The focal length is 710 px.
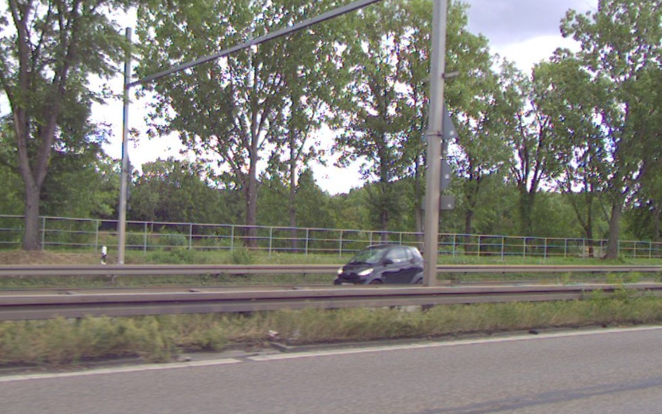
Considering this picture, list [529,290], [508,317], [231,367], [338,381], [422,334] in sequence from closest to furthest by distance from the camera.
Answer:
[338,381] → [231,367] → [422,334] → [508,317] → [529,290]

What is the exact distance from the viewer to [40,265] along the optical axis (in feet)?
67.3

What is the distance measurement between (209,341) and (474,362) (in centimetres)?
355

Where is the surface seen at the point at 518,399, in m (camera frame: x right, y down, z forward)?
(1.76, 1.79, 7.24)

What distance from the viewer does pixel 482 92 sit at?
150 feet

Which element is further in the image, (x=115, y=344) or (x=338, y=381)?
(x=115, y=344)

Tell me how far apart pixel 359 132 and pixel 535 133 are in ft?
48.6

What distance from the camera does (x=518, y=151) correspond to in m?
53.3

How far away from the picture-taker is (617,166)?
140 ft

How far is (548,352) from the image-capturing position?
10466 mm

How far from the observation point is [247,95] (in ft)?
116

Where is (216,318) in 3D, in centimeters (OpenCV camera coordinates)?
(-166, 155, 1016)

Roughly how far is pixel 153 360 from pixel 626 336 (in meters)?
8.04

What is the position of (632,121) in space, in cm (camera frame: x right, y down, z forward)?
(1623, -446, 4325)

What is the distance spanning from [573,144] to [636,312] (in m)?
29.4

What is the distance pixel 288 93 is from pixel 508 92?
20294mm

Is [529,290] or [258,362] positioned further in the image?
[529,290]

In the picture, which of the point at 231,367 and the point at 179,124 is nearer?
the point at 231,367

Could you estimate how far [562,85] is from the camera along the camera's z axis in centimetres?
4541

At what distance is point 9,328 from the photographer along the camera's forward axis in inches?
305

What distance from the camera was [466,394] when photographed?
24.2 ft

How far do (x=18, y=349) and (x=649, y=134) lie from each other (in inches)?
1598

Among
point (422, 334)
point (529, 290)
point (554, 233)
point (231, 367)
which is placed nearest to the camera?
point (231, 367)
